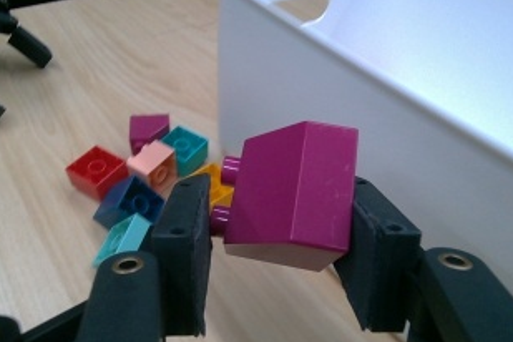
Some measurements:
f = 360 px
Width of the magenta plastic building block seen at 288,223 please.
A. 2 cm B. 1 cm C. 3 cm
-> C
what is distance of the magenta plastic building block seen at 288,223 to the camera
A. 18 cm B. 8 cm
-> B
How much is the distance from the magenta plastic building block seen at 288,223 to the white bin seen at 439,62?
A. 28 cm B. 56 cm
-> A
